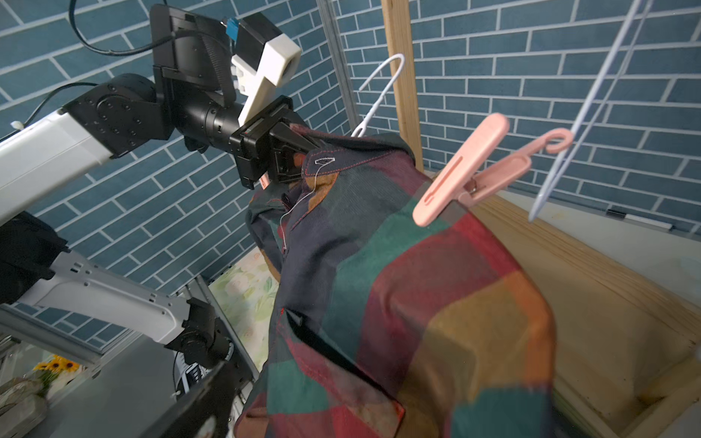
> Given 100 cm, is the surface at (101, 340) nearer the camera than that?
yes
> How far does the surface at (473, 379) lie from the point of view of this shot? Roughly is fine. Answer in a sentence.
The surface at (473, 379) sits about 9 cm away.
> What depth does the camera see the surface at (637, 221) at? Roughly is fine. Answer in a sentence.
It's about 53 cm away.
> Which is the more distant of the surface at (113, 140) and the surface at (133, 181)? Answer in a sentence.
The surface at (133, 181) is more distant.
